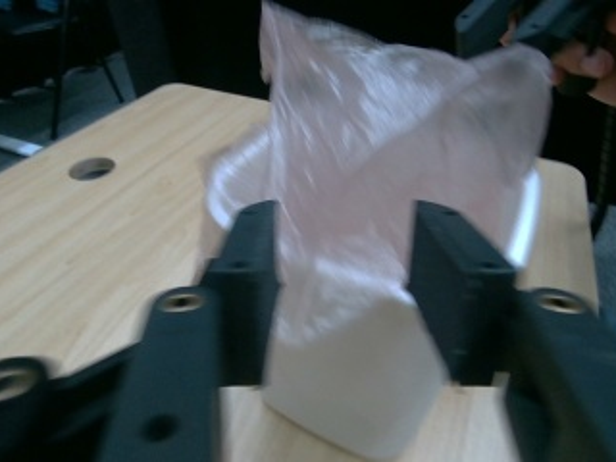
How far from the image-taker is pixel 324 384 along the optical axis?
201mm

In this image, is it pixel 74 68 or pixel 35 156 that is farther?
pixel 74 68

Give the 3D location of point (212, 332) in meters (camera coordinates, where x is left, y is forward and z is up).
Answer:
(0.015, 0.065, -0.016)

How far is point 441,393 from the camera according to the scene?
0.897 ft

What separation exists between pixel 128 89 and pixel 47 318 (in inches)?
81.52

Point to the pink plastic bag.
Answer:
[385,174]

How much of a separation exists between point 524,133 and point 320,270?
0.351 feet

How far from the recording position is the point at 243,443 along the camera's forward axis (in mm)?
247

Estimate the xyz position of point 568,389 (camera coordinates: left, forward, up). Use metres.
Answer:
(-0.034, 0.054, -0.021)

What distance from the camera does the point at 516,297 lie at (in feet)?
0.243

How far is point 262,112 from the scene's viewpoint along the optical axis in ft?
1.941

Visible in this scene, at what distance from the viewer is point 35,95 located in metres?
2.080

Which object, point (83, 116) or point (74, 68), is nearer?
point (83, 116)

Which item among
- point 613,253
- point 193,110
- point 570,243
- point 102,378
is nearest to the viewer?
point 102,378

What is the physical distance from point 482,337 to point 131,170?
18.26 inches

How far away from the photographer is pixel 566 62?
9.61 inches

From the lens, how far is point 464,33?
0.625 feet

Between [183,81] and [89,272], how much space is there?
1362 mm
